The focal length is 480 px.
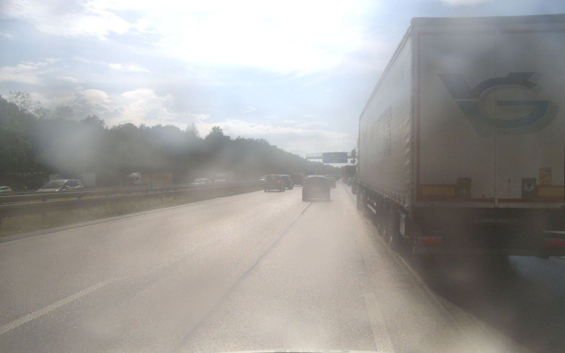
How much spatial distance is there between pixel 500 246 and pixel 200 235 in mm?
7390

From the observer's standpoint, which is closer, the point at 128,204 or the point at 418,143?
the point at 418,143

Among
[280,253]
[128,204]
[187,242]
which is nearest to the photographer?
[280,253]

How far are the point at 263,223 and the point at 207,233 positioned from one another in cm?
295

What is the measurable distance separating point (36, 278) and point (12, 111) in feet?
190

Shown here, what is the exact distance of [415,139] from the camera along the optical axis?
24.2 ft

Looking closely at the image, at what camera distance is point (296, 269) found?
7818 mm

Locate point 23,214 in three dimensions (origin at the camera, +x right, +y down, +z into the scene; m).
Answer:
(-7.23, 1.07, 13.00)

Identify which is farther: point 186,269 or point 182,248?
point 182,248

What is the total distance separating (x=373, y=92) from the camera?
7.25 meters

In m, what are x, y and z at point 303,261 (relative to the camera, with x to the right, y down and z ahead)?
(0.30, 1.49, 8.43)

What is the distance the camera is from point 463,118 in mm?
7143

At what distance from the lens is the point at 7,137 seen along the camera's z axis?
55.9 meters

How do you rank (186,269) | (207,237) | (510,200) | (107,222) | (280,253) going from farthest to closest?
1. (107,222)
2. (207,237)
3. (280,253)
4. (186,269)
5. (510,200)

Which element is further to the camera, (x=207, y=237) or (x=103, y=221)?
(x=103, y=221)

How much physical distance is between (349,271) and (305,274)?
0.71 metres

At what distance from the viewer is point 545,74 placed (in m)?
6.99

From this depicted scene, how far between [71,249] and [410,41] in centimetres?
743

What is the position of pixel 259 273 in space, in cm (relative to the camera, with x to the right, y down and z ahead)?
(-43, 149, 744)

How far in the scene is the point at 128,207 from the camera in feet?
62.2

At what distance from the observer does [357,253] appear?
9597 mm

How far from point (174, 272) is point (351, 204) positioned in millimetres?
11165

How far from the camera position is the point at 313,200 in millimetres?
29771
